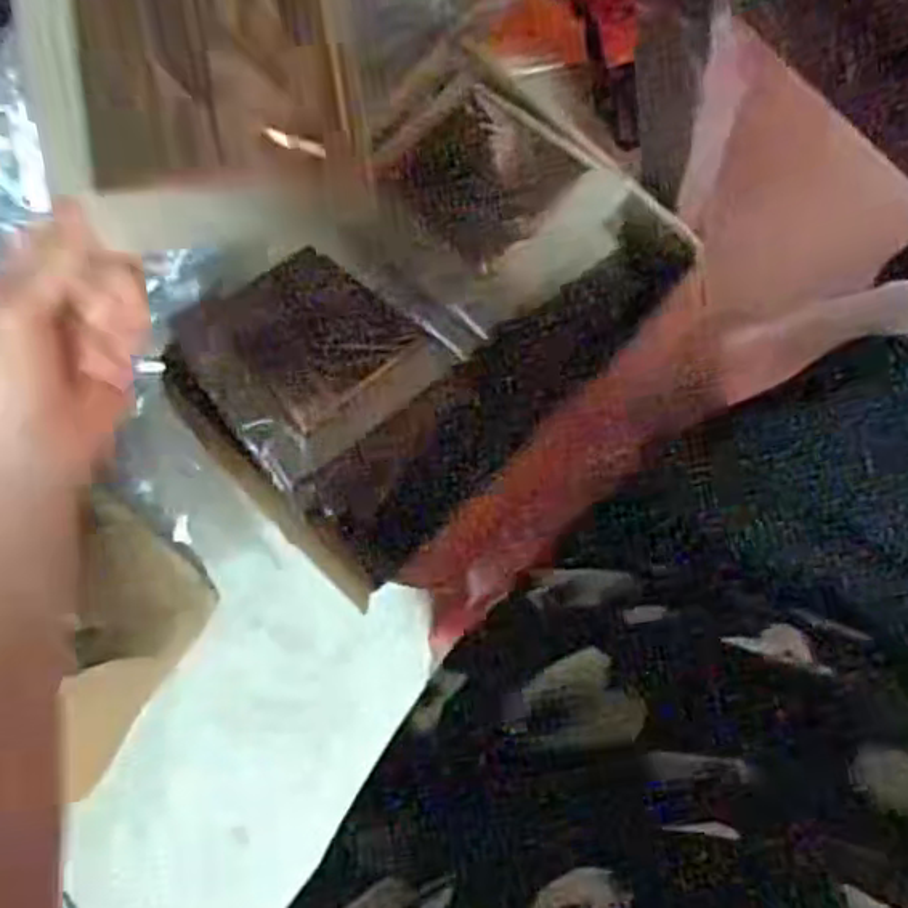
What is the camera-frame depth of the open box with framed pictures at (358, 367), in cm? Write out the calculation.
Opposite edges: (597, 140), (246, 494)
Physical span across the line of sight ≈ 39.1 cm
Apparent span = √((597 − 246)² + (494 − 140)²) = 499 px
Focal length ≈ 930 px
Depth = focal length × physical span ÷ apparent span = 930 × 39.1 ÷ 499 = 72.9 cm
